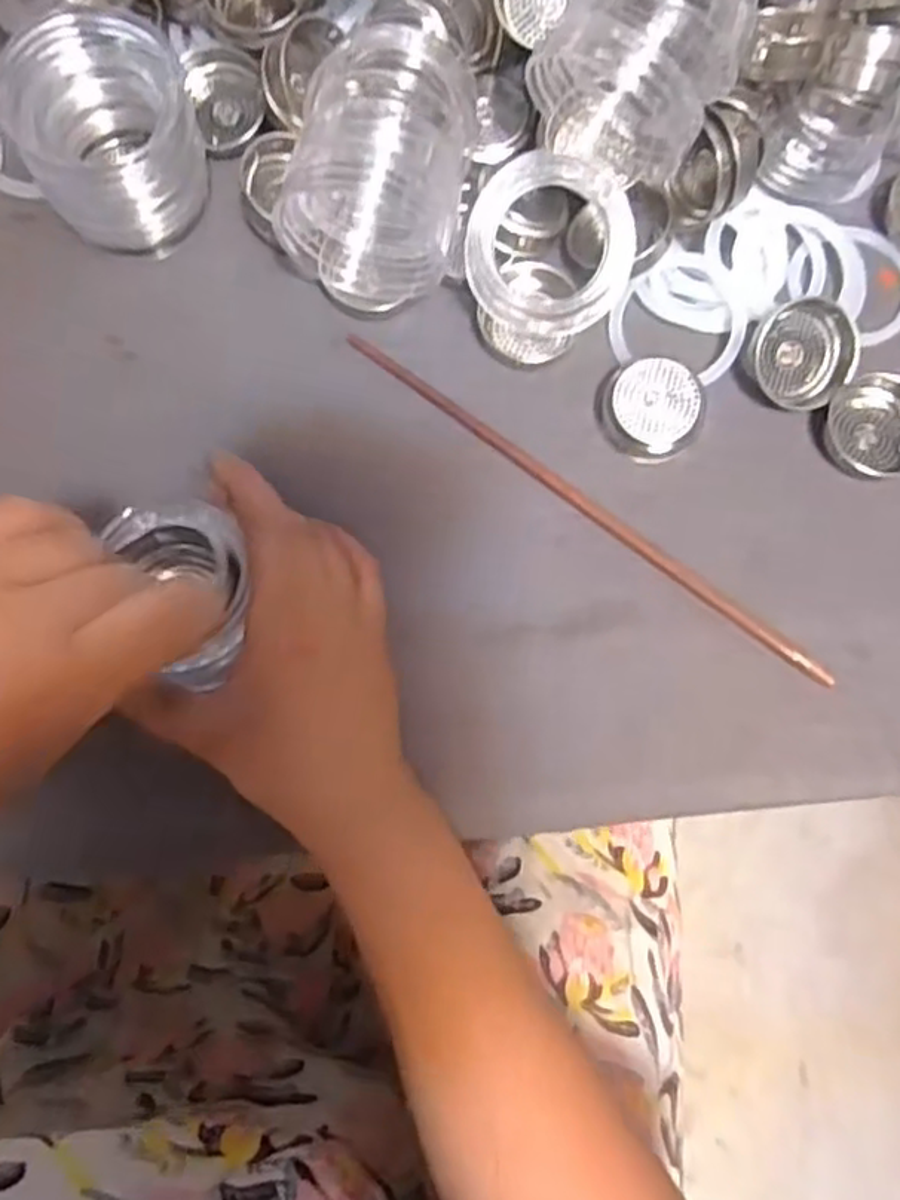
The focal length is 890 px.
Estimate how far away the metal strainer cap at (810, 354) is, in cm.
37.7
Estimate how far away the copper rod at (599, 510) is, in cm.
37.2
